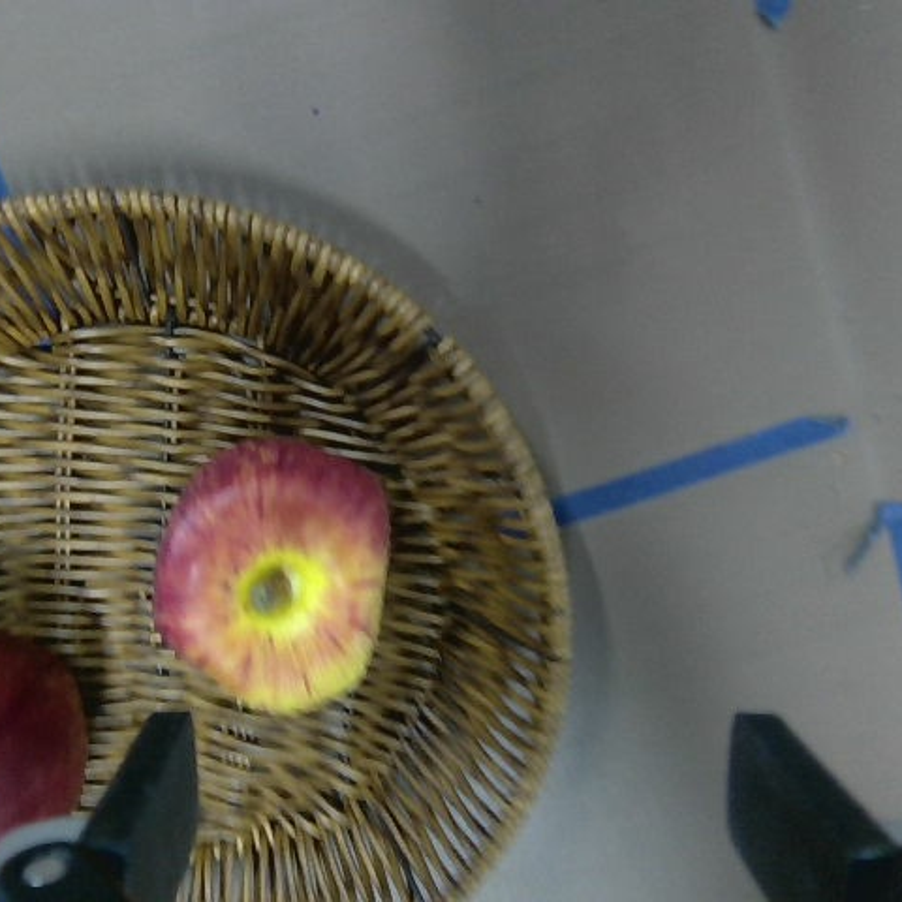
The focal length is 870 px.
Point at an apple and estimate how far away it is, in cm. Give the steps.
Position in the image: (273, 555)
Edges: (252, 706), (290, 440)
Apparent size = √((290 - 252)² + (706 - 440)²) = 269 px
Real size ≈ 6.7 cm
Depth = focal length · real size / apparent size = 870 · 6.7 / 269 = 21.7 cm
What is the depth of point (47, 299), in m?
0.25
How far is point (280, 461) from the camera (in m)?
0.22
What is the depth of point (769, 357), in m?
0.27
